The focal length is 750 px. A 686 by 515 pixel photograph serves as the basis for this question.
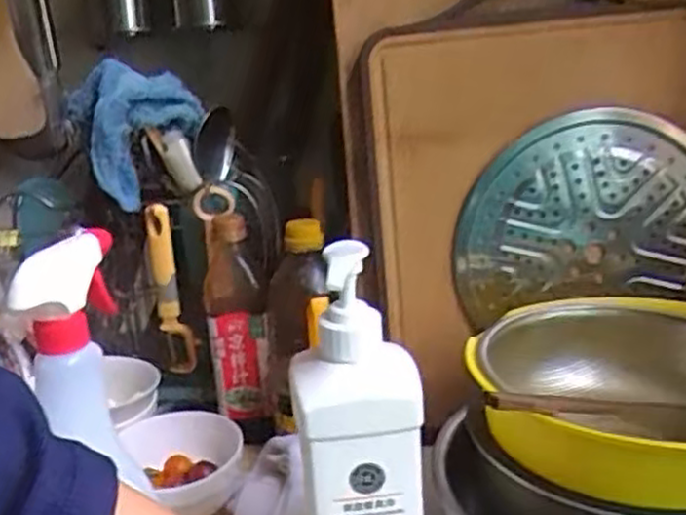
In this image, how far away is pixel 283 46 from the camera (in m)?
0.875

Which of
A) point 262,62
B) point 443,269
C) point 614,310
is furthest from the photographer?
point 262,62

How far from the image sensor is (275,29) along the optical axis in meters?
0.874

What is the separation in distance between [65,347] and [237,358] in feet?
1.064

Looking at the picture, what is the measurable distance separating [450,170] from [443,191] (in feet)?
0.067

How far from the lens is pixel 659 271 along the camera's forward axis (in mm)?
707

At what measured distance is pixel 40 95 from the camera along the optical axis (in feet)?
2.914

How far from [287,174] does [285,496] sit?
1.526 ft

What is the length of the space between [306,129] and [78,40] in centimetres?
28.9

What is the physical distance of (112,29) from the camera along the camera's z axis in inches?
33.44

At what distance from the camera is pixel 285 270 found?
0.724 meters

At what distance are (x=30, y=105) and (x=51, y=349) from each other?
547 mm

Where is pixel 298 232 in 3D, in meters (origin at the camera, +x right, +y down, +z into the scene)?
(-0.041, -0.023, 0.695)

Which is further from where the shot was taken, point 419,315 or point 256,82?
point 256,82

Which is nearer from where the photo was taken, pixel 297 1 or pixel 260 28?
pixel 297 1

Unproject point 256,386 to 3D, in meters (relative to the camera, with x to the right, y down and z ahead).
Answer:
(-0.089, 0.133, 0.768)

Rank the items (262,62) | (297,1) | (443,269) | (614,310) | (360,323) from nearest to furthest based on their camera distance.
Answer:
(360,323) → (614,310) → (443,269) → (297,1) → (262,62)

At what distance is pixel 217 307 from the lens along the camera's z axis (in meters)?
0.764

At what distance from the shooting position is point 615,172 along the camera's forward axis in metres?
0.689

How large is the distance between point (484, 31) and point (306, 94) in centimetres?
29.1

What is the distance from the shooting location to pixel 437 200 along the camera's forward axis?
26.90 inches

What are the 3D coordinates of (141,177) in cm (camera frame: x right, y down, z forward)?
(-21.2, -8.5, 77.7)

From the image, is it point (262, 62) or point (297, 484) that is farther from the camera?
point (262, 62)
